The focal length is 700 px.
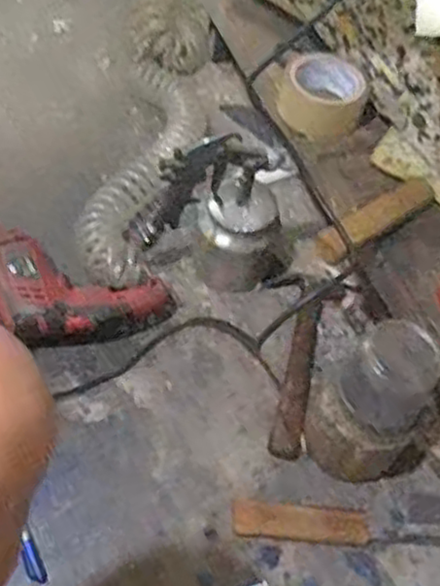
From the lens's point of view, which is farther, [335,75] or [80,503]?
[335,75]

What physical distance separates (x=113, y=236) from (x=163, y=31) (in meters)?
0.441

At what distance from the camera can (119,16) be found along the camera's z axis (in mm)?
1175

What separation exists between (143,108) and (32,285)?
0.405 m

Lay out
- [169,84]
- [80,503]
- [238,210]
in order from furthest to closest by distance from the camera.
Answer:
[169,84]
[238,210]
[80,503]

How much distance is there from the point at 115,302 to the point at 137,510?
0.234 m

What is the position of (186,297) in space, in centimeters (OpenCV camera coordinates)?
(-4.3, 0.5, 91.8)

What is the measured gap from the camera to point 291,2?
36.44 inches

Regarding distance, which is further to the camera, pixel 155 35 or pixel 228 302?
pixel 155 35

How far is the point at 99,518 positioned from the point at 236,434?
0.571 feet

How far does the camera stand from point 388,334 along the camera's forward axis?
67.7 centimetres

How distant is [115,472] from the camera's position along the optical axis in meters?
0.771

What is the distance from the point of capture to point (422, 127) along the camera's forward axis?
0.784 m

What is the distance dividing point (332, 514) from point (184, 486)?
155mm

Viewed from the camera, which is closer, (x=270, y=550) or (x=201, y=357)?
(x=270, y=550)

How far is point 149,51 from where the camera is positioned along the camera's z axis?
1.095m

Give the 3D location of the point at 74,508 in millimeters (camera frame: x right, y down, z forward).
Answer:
(-150, 218, 741)

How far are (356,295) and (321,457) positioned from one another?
23.3 centimetres

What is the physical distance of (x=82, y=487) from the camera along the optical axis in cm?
75.4

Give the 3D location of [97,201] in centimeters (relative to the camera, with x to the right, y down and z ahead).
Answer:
(-16.2, -12.1, 91.7)

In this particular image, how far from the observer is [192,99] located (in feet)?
3.413

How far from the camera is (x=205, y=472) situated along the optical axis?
2.564 feet

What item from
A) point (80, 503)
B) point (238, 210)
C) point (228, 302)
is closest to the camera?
point (80, 503)
